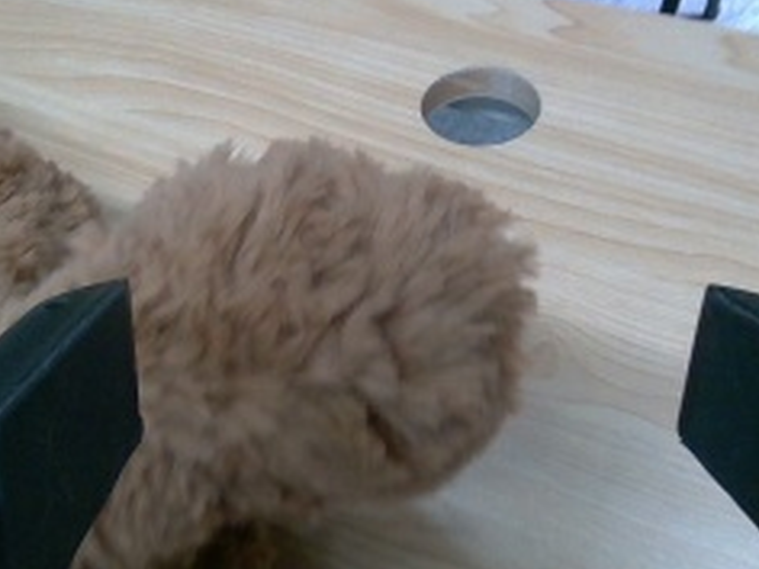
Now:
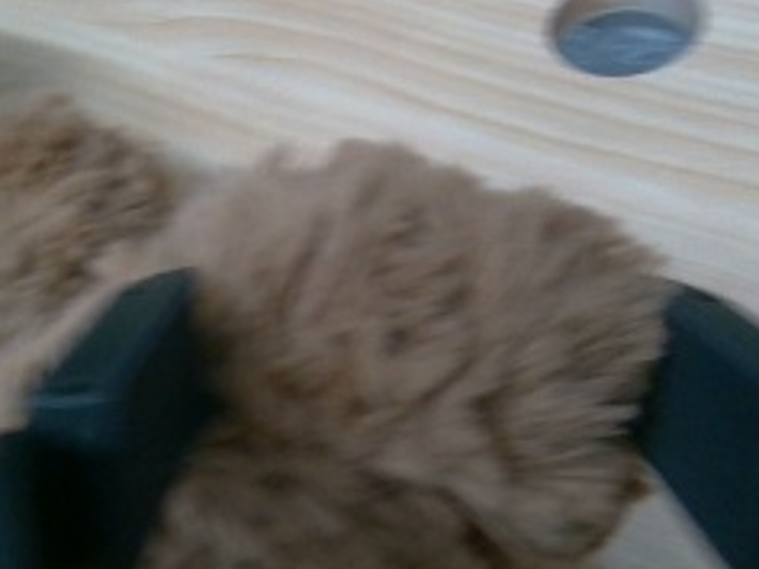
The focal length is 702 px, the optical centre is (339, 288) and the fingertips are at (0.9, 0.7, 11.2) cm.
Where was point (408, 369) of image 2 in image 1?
[323, 299]
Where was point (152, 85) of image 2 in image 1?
[71, 132]
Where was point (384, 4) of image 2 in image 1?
[284, 77]
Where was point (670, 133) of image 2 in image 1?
[516, 191]
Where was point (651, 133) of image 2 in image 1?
[502, 191]
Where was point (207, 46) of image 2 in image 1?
[123, 101]
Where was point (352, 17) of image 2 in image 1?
[256, 86]
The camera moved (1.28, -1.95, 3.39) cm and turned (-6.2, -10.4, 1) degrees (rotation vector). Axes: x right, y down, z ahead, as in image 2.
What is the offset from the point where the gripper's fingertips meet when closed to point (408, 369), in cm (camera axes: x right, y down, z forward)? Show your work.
Same point in image 1: (323, 299)
Lens distortion: small
Corrected for the turn = (323, 299) rotated by (6.2, 10.4, -1) degrees = (451, 221)
Parallax in y = 221 − 369 = -148 px
Pixels from centre = 221 − 288 = -67 px
Depth = (focal length × move down − pixels from centre × move ahead) / parallax = (702 × (-1.95) − (-67) × 3.39) / (-148) = (-1368.9 − (-227.13)) / (-148) = -1141.77 / (-148) = 7.7 cm
Right of the camera = (x − centre x) × depth / focal length = (408 − 339) × 7.7 / 702 = 0.8 cm
Down from the camera = (y − centre y) × depth / focal length = (369 − 288) × 7.7 / 702 = 0.9 cm
Offset = (right, down, depth) − fingertips = (0.8, 0.9, 7.7) − (0.9, 0.7, 11.2) = (-0.1, 0.2, -3.5) cm
Between the fingers? maybe
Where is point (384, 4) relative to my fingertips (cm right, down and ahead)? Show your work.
Same point in image 1: (284, 77)
Lens distortion: small
Corrected for the turn = (284, 77) rotated by (6.2, 10.4, -1) degrees = (408, -10)
Parallax in x = 408 − 384 = 24 px
Pixels from centre = 408 − 339 = 69 px
Depth = (focal length × move right − pixels from centre × move ahead) / parallax = (702 × 1.28 − 69 × 3.39) / 24 = (898.56 − 233.91) / 24 = 664.65 / 24 = 27.7 cm
Right of the camera = (x − centre x) × depth / focal length = (384 − 339) × 27.7 / 702 = 1.8 cm
Down from the camera = (y − centre y) × depth / focal length = (4 − 288) × 27.7 / 702 = -11.2 cm
Offset = (right, down, depth) − fingertips = (1.8, -11.2, 27.7) − (0.9, 0.7, 11.2) = (0.9, -11.9, 16.5) cm
Between the fingers? no
